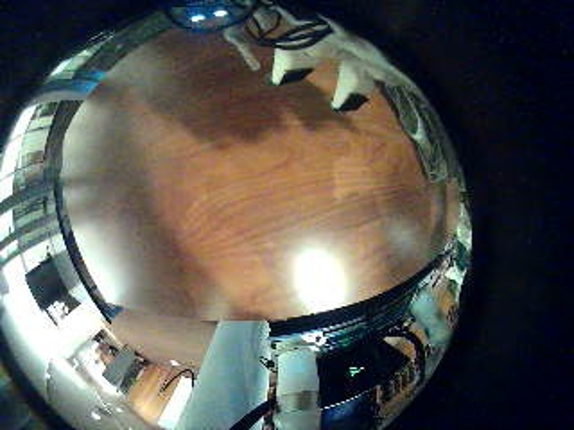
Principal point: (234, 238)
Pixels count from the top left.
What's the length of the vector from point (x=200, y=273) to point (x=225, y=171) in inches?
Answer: about 4.8 in
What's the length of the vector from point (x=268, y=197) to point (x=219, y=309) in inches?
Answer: about 6.4 in
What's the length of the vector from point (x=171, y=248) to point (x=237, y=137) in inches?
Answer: about 5.7 in
